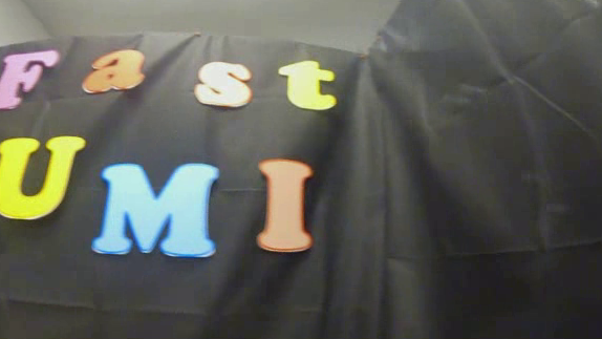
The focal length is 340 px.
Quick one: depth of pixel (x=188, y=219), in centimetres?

69.6

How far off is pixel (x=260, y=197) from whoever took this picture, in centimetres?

74.7

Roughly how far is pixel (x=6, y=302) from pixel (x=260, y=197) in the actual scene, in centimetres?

66.1

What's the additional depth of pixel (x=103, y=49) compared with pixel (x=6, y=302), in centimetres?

33.2

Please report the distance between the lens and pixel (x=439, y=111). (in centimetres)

68.9

